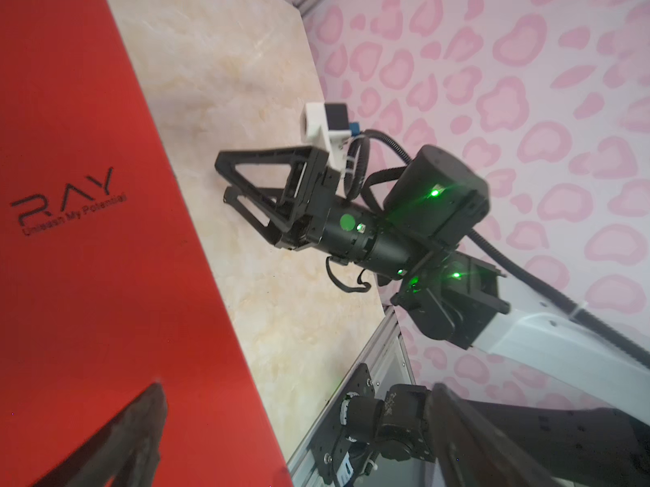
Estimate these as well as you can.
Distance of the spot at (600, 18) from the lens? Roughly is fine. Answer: 0.46 meters, roughly.
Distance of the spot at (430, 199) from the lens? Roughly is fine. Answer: 0.22 meters, roughly.
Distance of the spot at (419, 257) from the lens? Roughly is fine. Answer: 0.27 meters, roughly.
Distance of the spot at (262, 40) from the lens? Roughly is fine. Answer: 0.48 meters, roughly.
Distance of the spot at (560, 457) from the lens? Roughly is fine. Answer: 0.29 meters, roughly.
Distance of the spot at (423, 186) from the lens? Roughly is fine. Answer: 0.22 meters, roughly.
